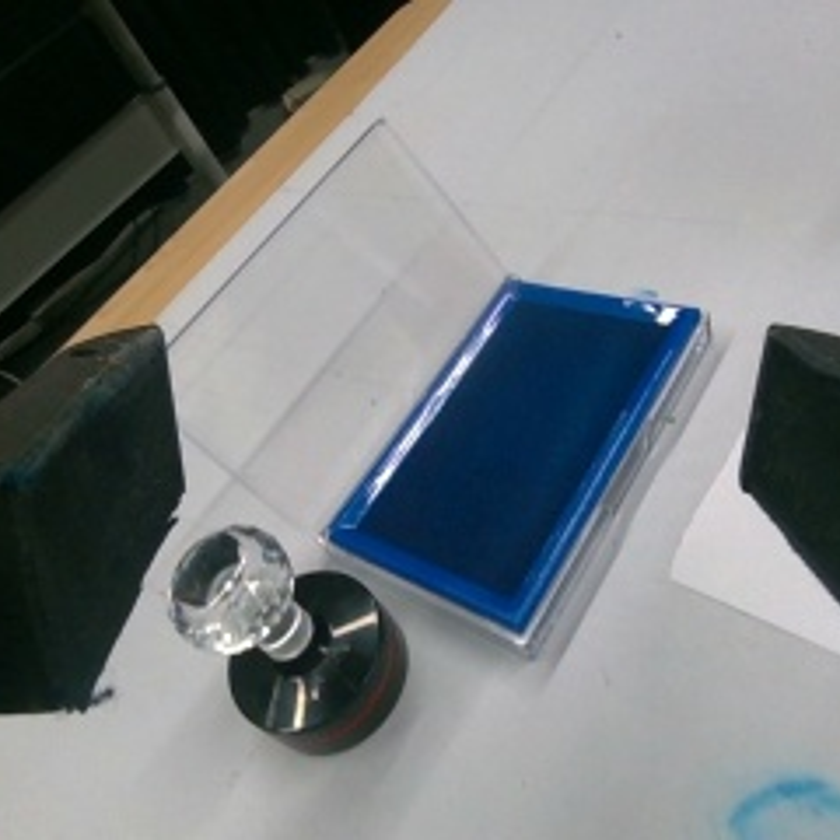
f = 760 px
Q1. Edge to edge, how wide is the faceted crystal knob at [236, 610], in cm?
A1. 3.1

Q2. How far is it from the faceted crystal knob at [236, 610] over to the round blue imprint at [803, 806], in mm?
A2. 146

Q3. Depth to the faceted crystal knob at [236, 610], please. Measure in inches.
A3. 7.6

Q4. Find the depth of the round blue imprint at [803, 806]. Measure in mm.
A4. 180

